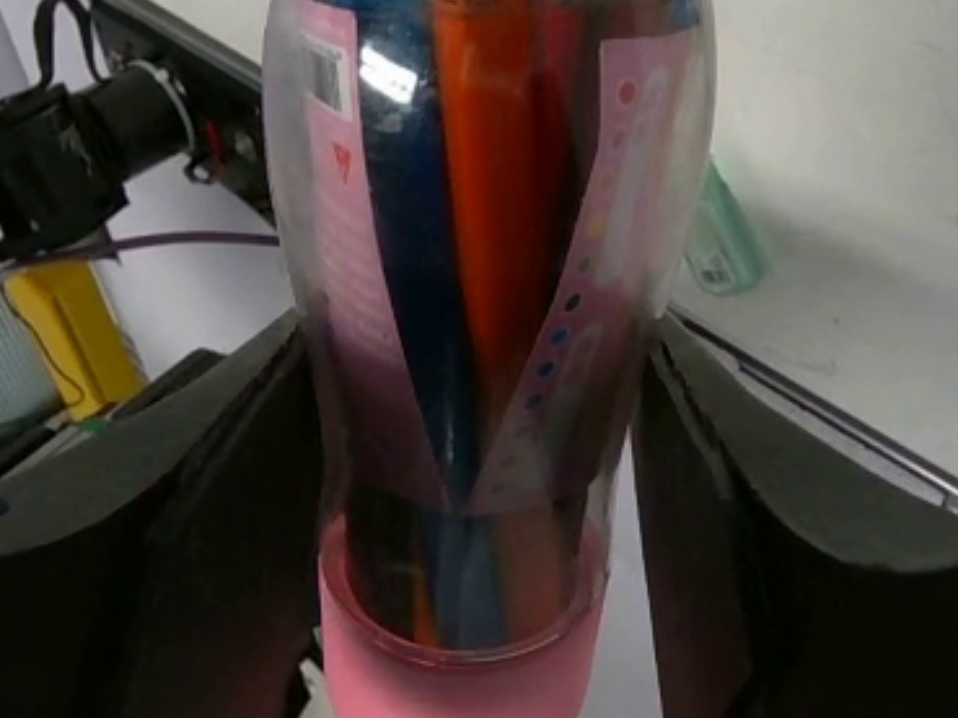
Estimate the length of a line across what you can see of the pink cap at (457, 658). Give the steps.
True size ≈ 3.9 cm
Opposite edges: (325, 656), (595, 662)
Size in pixels = √((595 - 325)² + (662 - 656)²) = 270 px
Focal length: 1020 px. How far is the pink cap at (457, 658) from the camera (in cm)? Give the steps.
Distance from the camera = focal length × true size / size in pixels = 1020 × 3.9 / 270 = 14.7 cm
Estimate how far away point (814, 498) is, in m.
0.078
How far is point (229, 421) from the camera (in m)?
0.097
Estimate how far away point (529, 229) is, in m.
0.102
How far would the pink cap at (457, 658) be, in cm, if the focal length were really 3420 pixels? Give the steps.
Distance from the camera = focal length × true size / size in pixels = 3420 × 3.9 / 270 = 49.4 cm
